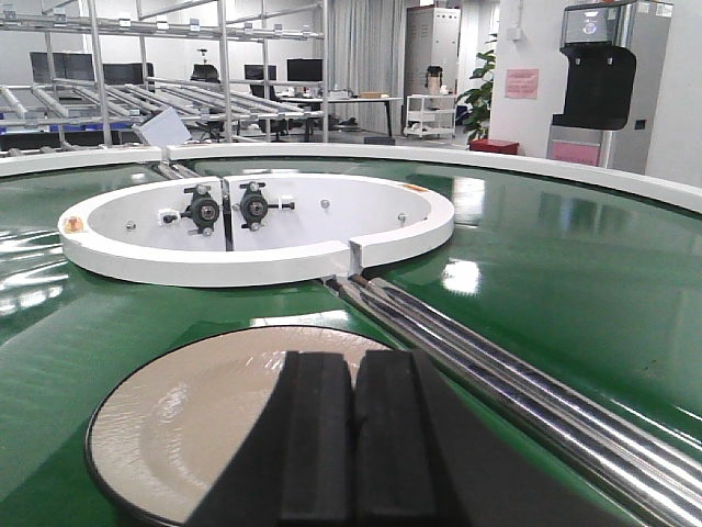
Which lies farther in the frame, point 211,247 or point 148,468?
point 211,247

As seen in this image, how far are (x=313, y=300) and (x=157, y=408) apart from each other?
10.73 inches

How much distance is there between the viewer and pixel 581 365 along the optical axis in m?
0.488

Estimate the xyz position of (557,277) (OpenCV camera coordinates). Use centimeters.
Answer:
(27.0, 4.0, 70.1)

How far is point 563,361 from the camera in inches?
19.48

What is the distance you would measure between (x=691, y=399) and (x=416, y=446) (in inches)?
17.73

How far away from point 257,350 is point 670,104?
10.411 ft

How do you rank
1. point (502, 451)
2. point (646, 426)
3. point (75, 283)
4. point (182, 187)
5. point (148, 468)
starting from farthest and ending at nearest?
point (182, 187)
point (75, 283)
point (646, 426)
point (148, 468)
point (502, 451)

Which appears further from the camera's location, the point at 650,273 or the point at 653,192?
the point at 653,192

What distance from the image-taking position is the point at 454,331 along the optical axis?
550 millimetres

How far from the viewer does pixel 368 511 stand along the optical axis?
7.4cm

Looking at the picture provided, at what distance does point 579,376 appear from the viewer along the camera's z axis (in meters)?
0.470

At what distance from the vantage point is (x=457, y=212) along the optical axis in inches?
40.36

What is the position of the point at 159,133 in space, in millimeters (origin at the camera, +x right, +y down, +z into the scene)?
(-665, -398, 1911)

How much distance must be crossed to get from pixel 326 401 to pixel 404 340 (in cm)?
44.4

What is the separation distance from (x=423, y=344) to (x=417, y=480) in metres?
0.453

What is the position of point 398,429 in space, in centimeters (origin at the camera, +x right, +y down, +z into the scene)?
(0.8, 3.1, 9.1)

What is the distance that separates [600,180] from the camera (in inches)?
49.31

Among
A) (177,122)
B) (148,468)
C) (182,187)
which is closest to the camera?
(148,468)

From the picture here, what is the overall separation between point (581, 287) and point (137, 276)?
0.540m

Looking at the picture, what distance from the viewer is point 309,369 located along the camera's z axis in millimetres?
107

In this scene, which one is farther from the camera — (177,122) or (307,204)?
(177,122)

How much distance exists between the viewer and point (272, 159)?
161.6 cm
